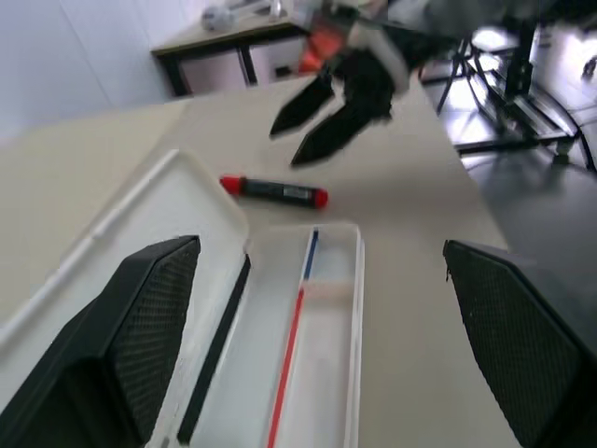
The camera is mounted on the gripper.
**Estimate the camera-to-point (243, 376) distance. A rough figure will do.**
It's about 21cm away.

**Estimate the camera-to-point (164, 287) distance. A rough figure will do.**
It's about 8cm away.

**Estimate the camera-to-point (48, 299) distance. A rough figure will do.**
It's about 16cm away.

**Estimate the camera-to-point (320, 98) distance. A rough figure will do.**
It's about 34cm away.

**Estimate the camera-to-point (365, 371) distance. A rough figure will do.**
It's about 20cm away.

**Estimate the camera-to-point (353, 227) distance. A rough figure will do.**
It's about 28cm away.

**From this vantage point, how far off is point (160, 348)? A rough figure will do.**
7cm, roughly.

